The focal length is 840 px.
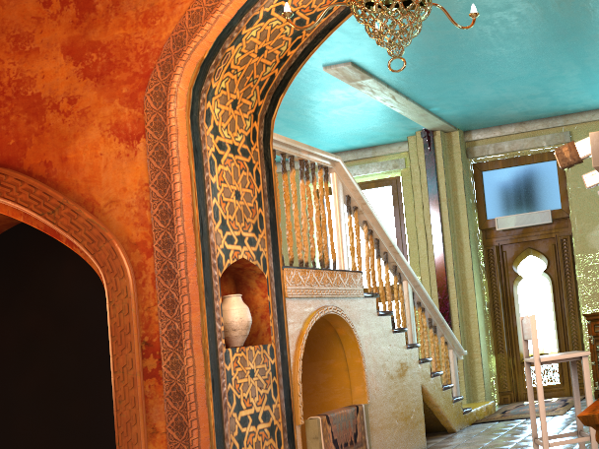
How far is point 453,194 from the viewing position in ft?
43.3

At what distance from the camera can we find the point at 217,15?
624 cm

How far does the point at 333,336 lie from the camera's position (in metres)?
8.32

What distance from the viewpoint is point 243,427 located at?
644cm

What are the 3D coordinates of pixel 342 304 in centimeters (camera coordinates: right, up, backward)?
(40, -75, -811)

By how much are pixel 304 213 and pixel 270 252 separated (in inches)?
36.7

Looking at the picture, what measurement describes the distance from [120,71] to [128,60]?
9cm

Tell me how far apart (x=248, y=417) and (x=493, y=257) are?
7592 millimetres

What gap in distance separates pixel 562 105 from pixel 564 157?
6294mm

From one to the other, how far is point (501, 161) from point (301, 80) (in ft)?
13.8

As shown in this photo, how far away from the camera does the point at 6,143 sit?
704 centimetres

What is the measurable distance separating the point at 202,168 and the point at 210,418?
174 centimetres

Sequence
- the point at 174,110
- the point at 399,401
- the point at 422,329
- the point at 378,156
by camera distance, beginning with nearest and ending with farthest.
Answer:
the point at 174,110 < the point at 399,401 < the point at 422,329 < the point at 378,156

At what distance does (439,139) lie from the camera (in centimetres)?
1315

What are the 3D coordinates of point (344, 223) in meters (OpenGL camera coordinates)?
(0.43, 0.02, -8.57)

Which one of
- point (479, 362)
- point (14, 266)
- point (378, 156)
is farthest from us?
point (378, 156)

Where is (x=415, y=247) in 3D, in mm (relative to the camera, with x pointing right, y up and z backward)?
(1806, -370, -13775)

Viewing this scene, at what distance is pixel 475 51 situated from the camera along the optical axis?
9.65 metres

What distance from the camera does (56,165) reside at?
6.83 metres

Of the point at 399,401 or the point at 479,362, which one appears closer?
the point at 399,401

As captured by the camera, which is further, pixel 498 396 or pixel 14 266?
pixel 498 396

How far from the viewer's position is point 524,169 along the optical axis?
43.3 feet

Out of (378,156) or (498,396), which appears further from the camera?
(378,156)
